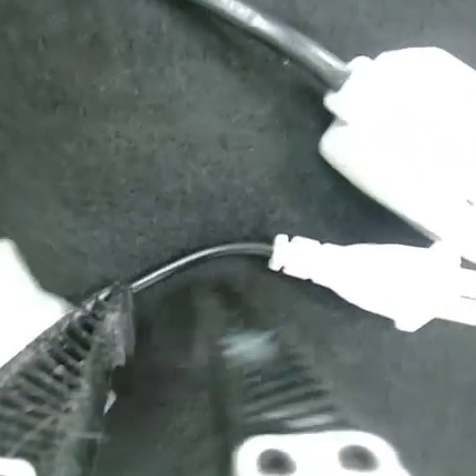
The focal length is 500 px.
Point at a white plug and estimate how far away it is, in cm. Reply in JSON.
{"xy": [412, 286], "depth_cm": 11.8}
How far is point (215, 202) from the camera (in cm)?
12.0
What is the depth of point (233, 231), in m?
0.123
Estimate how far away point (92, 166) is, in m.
0.113
